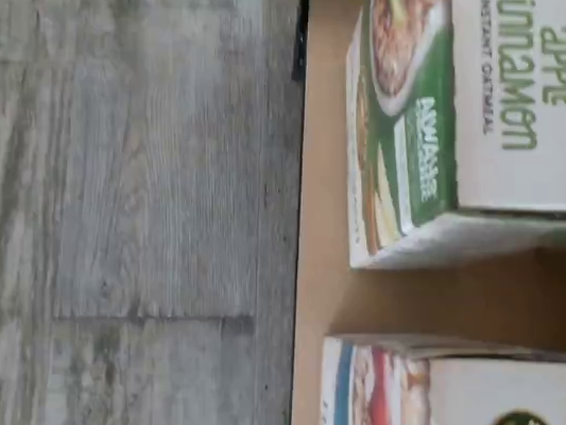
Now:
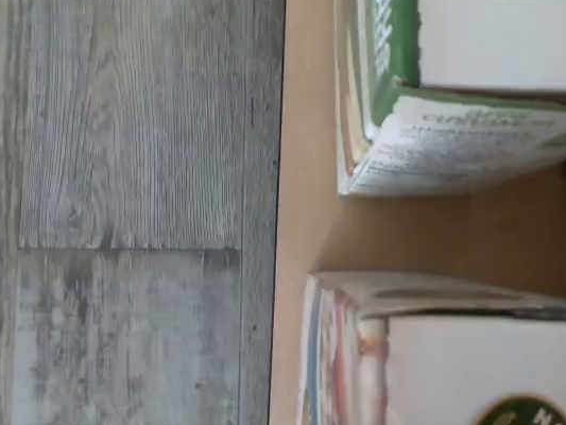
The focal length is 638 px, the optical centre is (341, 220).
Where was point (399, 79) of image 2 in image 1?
[444, 201]
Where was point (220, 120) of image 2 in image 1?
[237, 202]
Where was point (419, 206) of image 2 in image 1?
[418, 278]
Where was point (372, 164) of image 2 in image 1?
[396, 248]
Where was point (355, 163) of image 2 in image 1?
[381, 246]
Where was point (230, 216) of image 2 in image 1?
[246, 286]
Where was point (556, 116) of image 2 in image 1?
[544, 224]
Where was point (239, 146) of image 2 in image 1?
[254, 224]
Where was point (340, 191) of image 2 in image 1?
[351, 265]
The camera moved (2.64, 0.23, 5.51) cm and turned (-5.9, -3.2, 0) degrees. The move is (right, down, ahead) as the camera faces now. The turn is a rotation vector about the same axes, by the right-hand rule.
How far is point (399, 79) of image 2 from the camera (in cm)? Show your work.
In image 1: (444, 201)
Lens distortion: small
Corrected for the turn = (444, 201) rotated by (5.9, 3.2, 0) degrees = (482, 134)
Shift in x = 482 - 399 = 83 px
Pixels from centre = 482 - 341 = 141 px
Depth = (focal length * move right - pixels from centre * move ahead) / shift = (638 * 2.64 - 141 * 5.51) / 83 = (1684.32 - 776.91) / 83 = 907.41 / 83 = 10.9 cm
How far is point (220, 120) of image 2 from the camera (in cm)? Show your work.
In image 1: (237, 202)
Lens distortion: small
Corrected for the turn = (237, 202) rotated by (5.9, 3.2, 0) degrees = (273, 136)
Shift in x = 273 - 220 = 53 px
Pixels from centre = 273 - 341 = -68 px
Depth = (focal length * move right - pixels from centre * move ahead) / shift = (638 * 2.64 - (-68) * 5.51) / 53 = (1684.32 - (-374.68)) / 53 = 2059 / 53 = 38.8 cm
